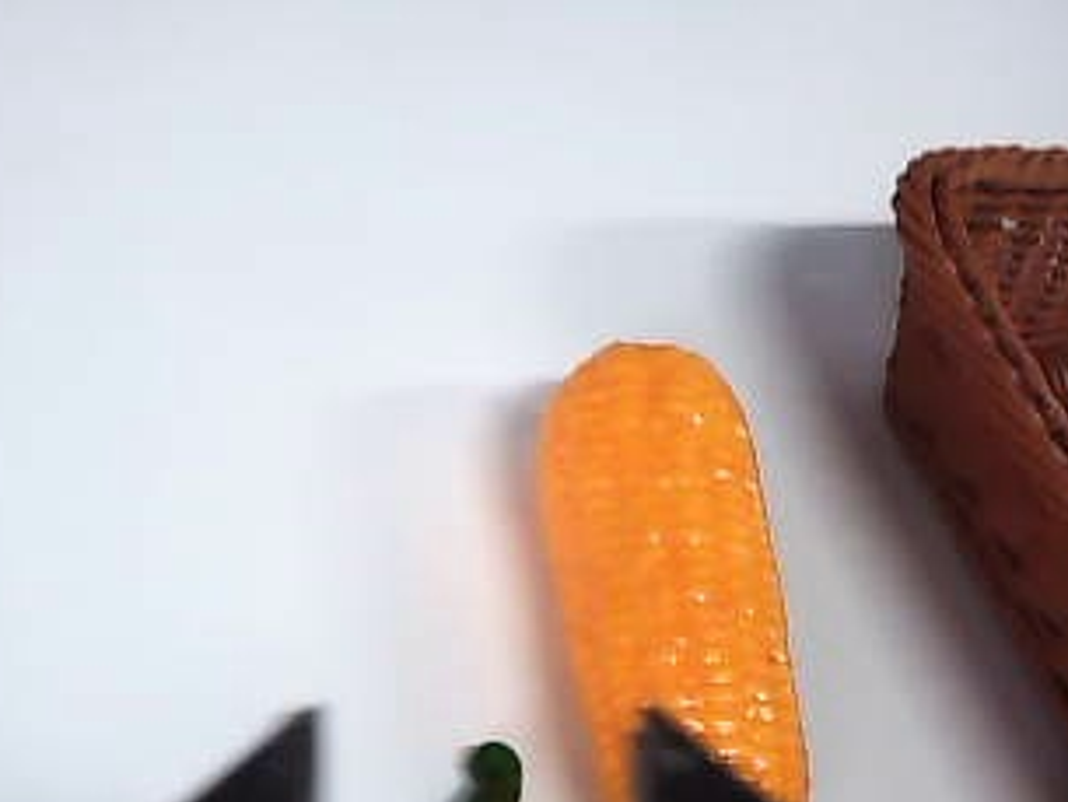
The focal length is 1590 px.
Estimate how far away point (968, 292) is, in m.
0.374
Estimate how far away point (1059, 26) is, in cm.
62.7
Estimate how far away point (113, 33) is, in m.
0.405
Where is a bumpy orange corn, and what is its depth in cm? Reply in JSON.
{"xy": [656, 527], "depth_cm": 32.6}
